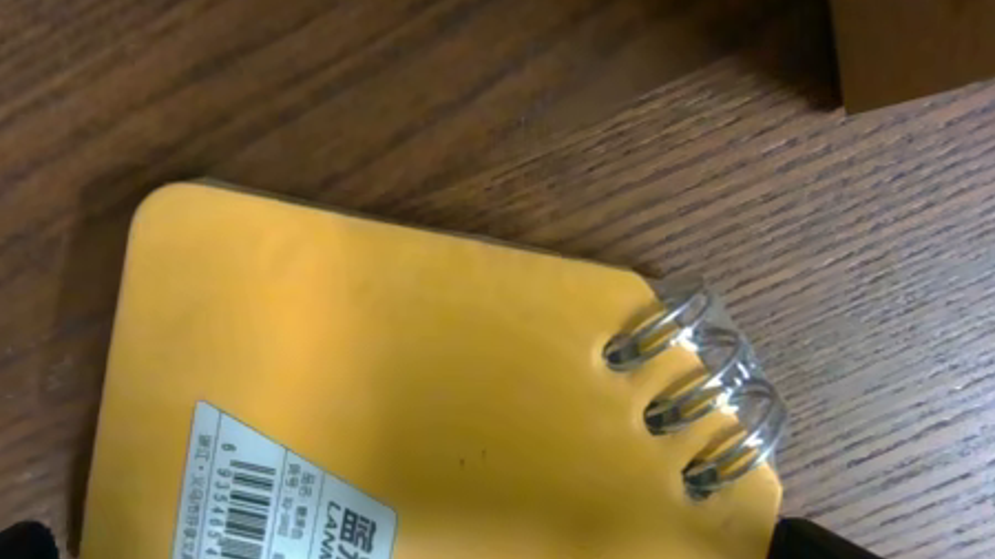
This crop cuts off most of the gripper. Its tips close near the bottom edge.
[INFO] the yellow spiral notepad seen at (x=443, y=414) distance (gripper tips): 0.024 m
